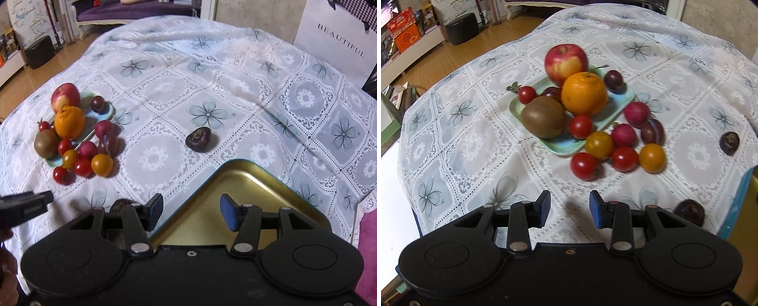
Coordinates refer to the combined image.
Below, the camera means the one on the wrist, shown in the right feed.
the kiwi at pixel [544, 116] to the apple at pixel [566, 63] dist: 94 millimeters.
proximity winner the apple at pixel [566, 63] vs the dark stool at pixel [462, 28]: The apple.
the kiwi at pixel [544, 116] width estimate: 56 millimeters.
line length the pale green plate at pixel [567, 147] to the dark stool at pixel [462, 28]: 2067 millimeters.
